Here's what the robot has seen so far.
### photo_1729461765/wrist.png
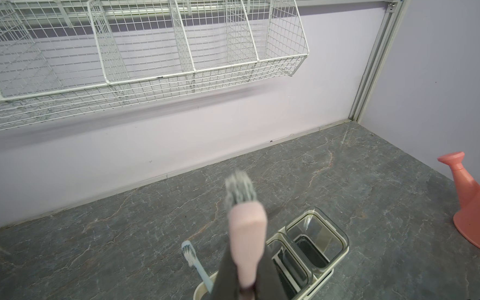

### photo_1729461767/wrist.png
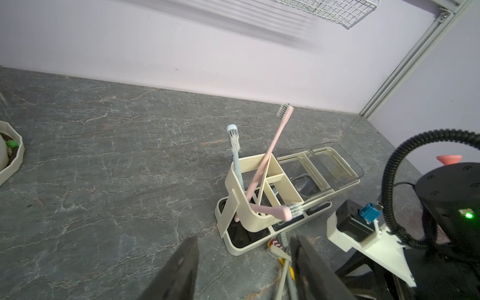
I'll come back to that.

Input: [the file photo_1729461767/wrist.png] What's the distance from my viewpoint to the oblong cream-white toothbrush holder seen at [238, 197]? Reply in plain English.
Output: The camera's distance to the oblong cream-white toothbrush holder seen at [238, 197] comes out to 22.1 centimeters.
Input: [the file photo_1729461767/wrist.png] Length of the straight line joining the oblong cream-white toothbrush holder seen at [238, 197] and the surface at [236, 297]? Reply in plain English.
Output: distance from the oblong cream-white toothbrush holder seen at [238, 197] to the surface at [236, 297] is roughly 12.5 centimeters
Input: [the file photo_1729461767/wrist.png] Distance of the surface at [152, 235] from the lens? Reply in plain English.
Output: The distance from the camera to the surface at [152, 235] is 25.8 centimeters.
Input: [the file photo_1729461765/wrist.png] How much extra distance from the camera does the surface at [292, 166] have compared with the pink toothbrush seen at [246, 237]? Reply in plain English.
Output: The difference in camera distance, the surface at [292, 166] minus the pink toothbrush seen at [246, 237], is 47.7 centimeters.
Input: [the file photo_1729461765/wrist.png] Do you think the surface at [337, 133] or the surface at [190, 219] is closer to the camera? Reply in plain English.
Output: Comparing the surface at [337, 133] and the surface at [190, 219], the smaller distance from the camera belongs to the surface at [190, 219].
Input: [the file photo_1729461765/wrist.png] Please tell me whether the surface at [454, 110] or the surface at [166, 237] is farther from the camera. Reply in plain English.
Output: Of the surface at [454, 110] and the surface at [166, 237], the more remote from the camera is the surface at [454, 110].
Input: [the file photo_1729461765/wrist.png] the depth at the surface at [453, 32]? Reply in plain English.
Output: Looking through the camera, the surface at [453, 32] is about 45.9 centimeters away.
